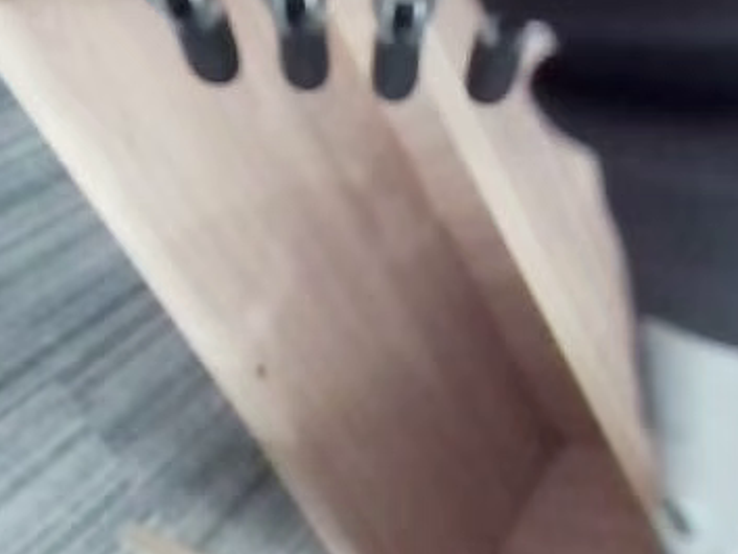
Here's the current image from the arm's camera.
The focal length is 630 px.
- Which is at less depth: the surface at (208, 120) or the surface at (366, 314)?
= surface at (208, 120)
- Give me the depth of the surface at (155, 408). In cm, please.
= 67.2
- which one is more distant the surface at (283, 410) or the surface at (24, 11)
= surface at (283, 410)
- For the log: distance between the surface at (366, 314) and the surface at (283, 410) in cm?
= 15.0
- Find the distance between the surface at (256, 396) and the camera. In cm, please.
= 67.1
